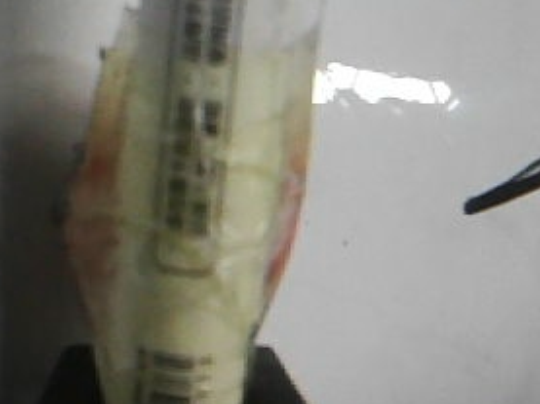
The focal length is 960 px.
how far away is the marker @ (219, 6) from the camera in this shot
Looks like 85 mm.
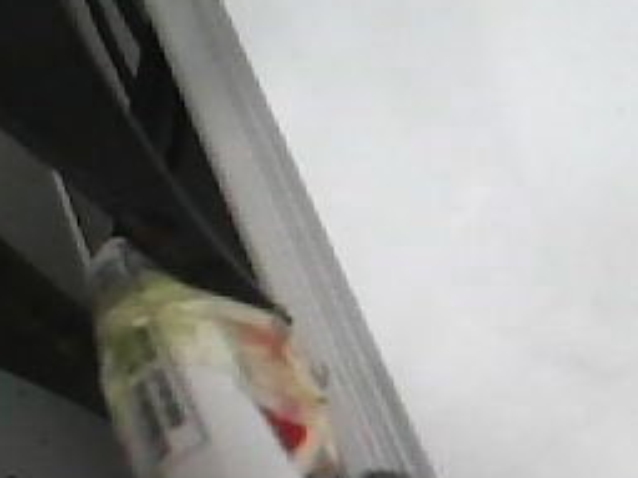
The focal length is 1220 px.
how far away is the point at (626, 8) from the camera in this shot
Looks like 257 mm.
